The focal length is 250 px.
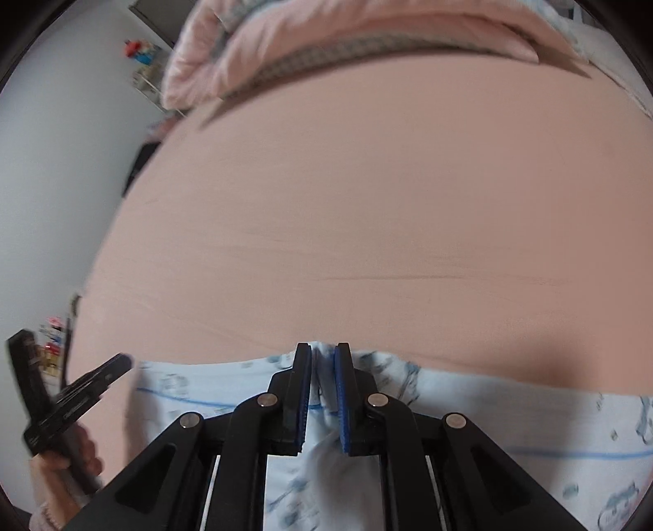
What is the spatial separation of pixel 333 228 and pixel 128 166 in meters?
2.38

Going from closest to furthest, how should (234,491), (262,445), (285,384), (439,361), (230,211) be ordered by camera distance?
(234,491) → (262,445) → (285,384) → (439,361) → (230,211)

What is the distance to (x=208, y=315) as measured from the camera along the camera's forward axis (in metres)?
0.23

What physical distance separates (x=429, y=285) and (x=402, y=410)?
10.3 centimetres

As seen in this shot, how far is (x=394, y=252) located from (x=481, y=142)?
147mm

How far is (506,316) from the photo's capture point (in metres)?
0.12

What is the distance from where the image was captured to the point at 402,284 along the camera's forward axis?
6.51 inches

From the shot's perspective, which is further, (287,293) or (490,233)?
(287,293)

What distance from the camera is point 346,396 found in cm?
8.0

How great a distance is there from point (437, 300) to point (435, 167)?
0.396ft

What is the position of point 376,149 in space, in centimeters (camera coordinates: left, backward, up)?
(-5.0, -23.9, 11.9)

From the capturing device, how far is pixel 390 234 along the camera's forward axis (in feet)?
0.61

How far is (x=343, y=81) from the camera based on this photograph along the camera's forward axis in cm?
36.4

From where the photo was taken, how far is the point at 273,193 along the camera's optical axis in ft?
0.91

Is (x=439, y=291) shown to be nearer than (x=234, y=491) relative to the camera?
No

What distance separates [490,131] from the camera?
7.46 inches

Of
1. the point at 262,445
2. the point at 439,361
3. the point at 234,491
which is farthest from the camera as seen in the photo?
the point at 439,361

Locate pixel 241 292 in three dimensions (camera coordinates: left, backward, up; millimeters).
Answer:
(79, -228, -24)

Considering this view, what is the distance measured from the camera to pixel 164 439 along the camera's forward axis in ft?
0.16

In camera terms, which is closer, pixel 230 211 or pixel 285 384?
pixel 285 384

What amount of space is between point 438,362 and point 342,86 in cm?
42.2

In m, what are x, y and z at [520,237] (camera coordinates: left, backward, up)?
(-0.135, -0.140, 0.022)

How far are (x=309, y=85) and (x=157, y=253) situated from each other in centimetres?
42.4
